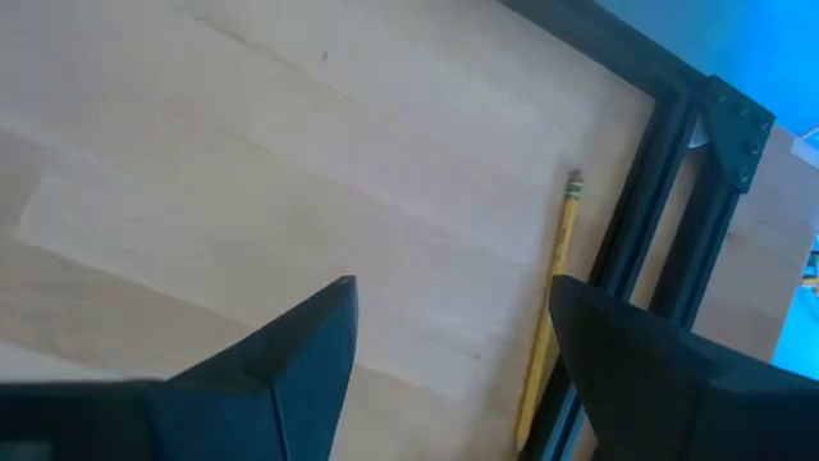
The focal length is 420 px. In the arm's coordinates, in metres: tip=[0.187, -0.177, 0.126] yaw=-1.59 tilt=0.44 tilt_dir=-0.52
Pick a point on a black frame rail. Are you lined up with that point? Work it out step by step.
Black frame rail: pixel (640, 231)
Going straight down, the gripper lands at: (373, 267)
Error right in the picture ~ 0.175 m
Error up in the picture ~ 0.022 m
Picture right, in the arm's axes = (cos(yaw), sin(yaw)) = (cos(-1.59), sin(-1.59)) = (-0.019, -1.000)
Picture up, in the arm's axes = (-sin(yaw), cos(yaw)) = (1.000, -0.019)
Move = error right * picture right + error up * picture up = 0.175 * (-0.019, -1.000) + 0.022 * (1.000, -0.019) = (0.019, -0.175) m
New position = tip + move = (0.187, -0.177) + (0.019, -0.175) = (0.206, -0.352) m
Distance to move = sqrt(0.019**2 + (-0.175)**2) = 0.176 m
Lined up (within 0.02 m)? 0.176 >= 0.02, so no
